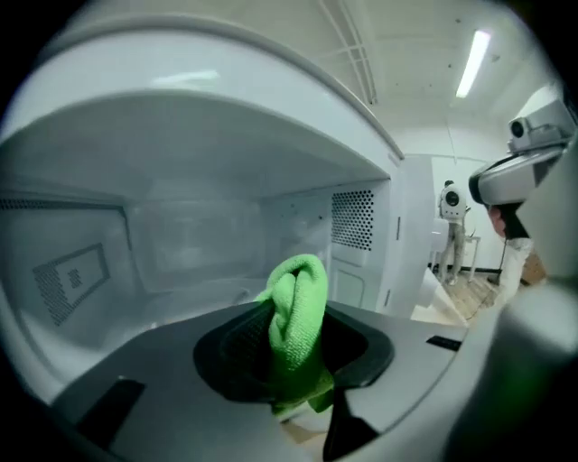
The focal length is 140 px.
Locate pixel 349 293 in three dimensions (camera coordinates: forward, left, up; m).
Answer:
(0.137, -0.065, -0.069)

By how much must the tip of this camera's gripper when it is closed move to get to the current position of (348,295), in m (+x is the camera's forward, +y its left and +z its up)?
(0.029, -0.057, -0.018)

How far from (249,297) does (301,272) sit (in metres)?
0.158

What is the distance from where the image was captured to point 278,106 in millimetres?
38

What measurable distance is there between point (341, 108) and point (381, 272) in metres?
0.125

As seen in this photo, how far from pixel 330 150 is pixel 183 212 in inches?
10.42

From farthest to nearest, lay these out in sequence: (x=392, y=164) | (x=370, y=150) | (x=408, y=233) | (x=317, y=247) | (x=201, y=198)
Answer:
(x=201, y=198)
(x=317, y=247)
(x=408, y=233)
(x=392, y=164)
(x=370, y=150)

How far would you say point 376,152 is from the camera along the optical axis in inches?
2.86

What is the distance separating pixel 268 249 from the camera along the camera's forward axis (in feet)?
0.967

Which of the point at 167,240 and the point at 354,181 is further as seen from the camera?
the point at 167,240

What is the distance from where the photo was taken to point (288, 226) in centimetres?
22.5

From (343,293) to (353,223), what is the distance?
0.082 meters

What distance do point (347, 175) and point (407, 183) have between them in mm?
75

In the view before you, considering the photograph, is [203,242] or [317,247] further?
[203,242]

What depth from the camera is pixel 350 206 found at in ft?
0.417

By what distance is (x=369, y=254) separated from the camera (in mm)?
115

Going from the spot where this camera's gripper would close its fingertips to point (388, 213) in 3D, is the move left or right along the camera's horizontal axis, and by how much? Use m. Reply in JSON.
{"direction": "right", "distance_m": 0.073}

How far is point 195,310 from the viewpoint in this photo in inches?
6.62

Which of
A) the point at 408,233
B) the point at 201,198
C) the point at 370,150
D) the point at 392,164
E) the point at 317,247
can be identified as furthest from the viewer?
the point at 201,198

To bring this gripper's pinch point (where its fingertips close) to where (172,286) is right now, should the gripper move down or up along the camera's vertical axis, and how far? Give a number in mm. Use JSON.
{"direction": "down", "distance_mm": 55}

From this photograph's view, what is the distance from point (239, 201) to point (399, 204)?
0.267 metres

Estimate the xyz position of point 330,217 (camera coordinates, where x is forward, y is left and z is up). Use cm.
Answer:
(15.0, -4.6, 1.7)

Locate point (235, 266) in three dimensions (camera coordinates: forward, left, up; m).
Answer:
(0.282, 0.120, -0.076)

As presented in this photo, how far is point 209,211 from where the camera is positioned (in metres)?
0.241

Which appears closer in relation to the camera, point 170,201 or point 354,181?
point 354,181

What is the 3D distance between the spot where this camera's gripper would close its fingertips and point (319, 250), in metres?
0.074

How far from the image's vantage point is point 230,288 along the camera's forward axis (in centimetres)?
23.8
